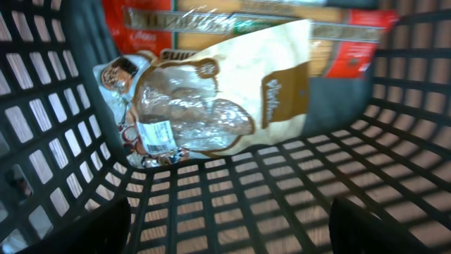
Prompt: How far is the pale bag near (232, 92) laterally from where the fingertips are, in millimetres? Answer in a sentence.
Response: In the left-right direction, the pale bag near (232, 92) is displaced from the claw by 7 millimeters to the right.

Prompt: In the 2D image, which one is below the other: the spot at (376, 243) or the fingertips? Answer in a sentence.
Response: In the 2D image, the spot at (376, 243) is below the fingertips.

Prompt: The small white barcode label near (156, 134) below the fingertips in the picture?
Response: No.

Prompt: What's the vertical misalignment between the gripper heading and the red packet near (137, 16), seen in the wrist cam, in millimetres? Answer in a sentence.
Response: The up/down offset of the red packet near (137, 16) from the tool axis, in the end effector's frame, is 72 millimeters up.

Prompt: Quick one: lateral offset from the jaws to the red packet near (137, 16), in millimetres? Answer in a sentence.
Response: The left-right offset of the red packet near (137, 16) with respect to the end effector is 83 millimeters to the left.

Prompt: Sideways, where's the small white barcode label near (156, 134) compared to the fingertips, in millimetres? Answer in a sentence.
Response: To line the gripper up with the small white barcode label near (156, 134), it needs to move 79 millimeters to the left.

